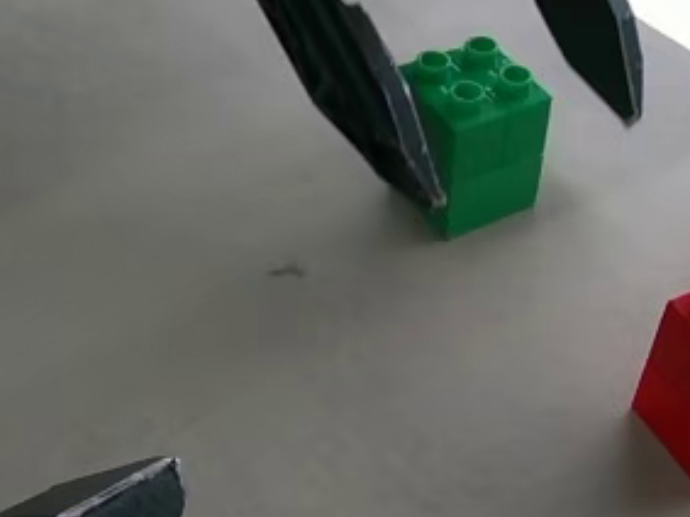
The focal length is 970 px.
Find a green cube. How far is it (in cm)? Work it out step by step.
Pixel: (483, 103)
Edges: (468, 41), (502, 219)
Size in pixels = √((502 − 468)² + (219 − 41)²) = 181 px
True size ≈ 4.7 cm
Distance from the camera = focal length × true size / size in pixels = 970 × 4.7 / 181 = 25.2 cm
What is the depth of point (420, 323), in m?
0.241
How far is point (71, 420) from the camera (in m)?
0.216
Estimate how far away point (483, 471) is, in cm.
21.3
